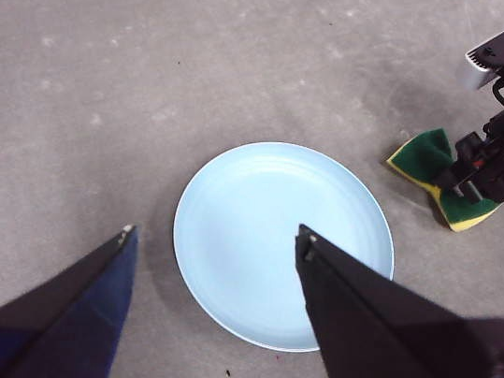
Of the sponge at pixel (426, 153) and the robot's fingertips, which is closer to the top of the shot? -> The sponge at pixel (426, 153) is closer to the top edge than the robot's fingertips.
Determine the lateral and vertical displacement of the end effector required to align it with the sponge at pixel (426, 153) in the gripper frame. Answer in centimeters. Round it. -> It's 22 centimeters to the right and 8 centimeters down.
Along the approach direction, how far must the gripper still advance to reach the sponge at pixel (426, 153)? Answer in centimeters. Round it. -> 30 centimeters in the pointing direction.
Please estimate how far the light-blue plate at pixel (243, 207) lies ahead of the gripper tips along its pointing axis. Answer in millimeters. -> That'd be 266 millimeters.
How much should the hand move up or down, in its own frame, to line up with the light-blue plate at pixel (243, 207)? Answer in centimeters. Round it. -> It's 13 centimeters down in the gripper's frame.
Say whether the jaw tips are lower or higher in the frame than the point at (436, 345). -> In the frame, the jaw tips appear higher than the point at (436, 345).
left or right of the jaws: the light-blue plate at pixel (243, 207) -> Easy: right.
